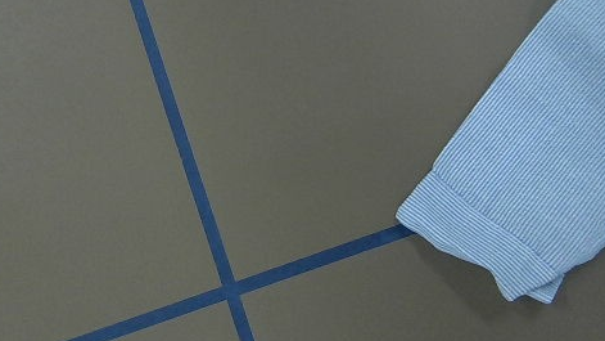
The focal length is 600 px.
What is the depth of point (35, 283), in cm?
44.9
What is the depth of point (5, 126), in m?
0.47
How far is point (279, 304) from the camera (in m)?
0.43
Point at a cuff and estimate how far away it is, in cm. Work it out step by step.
Position in the image: (437, 214)
Edge pixels: (412, 193), (549, 301)
Size in the image = sqrt((549 - 412)^2 + (301 - 193)^2) = 174 px
True size ≈ 11.4 cm
Depth = focal length * true size / size in the image = 600 * 11.4 / 174 = 39.3 cm
